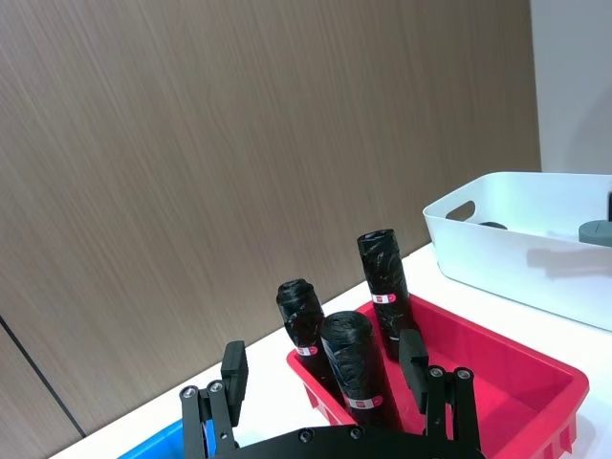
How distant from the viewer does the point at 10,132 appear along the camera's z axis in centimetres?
42.0

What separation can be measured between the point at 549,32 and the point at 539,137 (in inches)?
8.26

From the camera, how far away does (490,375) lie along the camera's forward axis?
388 millimetres

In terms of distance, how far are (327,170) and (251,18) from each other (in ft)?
0.80

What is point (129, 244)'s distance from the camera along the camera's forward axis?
49.2cm

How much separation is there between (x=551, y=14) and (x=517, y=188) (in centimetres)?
37.2

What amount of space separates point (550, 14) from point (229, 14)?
2.021ft

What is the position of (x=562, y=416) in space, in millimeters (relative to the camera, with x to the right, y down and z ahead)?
(188, 142, 275)

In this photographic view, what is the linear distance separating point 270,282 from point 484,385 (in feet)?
1.07

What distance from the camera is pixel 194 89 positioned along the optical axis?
0.50 meters

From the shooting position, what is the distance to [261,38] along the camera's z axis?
1.730 ft

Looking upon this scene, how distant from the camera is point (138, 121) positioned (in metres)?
0.48

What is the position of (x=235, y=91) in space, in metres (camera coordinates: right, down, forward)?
(-0.100, -0.185, 0.524)

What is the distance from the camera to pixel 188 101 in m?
0.50

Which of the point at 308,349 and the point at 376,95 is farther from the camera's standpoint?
the point at 376,95

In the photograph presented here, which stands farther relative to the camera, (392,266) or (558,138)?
(558,138)

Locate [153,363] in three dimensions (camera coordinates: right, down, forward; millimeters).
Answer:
(-217, 197, 527)

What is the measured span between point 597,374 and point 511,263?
0.14 m

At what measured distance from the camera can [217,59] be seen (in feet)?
1.66

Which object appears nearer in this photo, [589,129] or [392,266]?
[392,266]

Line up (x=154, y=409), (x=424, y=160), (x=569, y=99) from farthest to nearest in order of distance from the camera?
(x=569, y=99) → (x=424, y=160) → (x=154, y=409)

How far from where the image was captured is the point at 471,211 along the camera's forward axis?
0.72 meters

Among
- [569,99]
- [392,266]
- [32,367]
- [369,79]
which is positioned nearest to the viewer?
[392,266]
